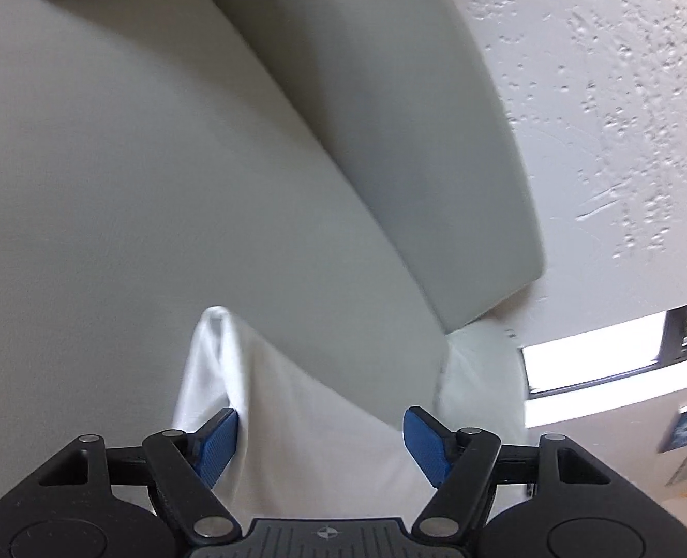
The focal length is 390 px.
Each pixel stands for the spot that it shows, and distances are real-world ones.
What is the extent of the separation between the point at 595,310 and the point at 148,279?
1.00m

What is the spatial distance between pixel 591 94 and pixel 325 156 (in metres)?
0.50

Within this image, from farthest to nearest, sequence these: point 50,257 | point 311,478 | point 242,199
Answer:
1. point 242,199
2. point 311,478
3. point 50,257

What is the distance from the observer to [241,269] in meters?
0.23

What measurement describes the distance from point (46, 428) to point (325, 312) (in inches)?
8.94

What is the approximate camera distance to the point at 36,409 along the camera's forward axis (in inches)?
3.65

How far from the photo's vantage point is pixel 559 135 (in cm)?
57.3

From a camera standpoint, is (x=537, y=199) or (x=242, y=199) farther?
(x=537, y=199)

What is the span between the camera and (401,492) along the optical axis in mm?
313

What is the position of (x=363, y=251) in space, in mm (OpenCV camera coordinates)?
(22, -30, 416)

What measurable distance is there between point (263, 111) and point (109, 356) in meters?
0.26

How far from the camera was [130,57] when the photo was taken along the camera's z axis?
186mm

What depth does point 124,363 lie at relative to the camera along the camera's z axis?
0.436ft

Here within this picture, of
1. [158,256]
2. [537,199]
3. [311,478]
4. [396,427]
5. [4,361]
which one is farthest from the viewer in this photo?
[537,199]

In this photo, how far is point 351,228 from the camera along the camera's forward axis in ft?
1.34

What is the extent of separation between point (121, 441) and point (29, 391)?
0.04 meters

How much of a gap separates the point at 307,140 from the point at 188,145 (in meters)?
0.18

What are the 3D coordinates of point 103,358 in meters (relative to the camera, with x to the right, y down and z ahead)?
(-0.093, 0.029, 0.125)

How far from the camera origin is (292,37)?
0.37 metres

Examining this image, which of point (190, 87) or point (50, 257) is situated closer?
point (50, 257)

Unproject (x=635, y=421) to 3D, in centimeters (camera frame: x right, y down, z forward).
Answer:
(120.9, 54.1, 114.3)

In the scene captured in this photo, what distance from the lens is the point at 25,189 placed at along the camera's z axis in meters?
0.11

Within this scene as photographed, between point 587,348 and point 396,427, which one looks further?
point 587,348
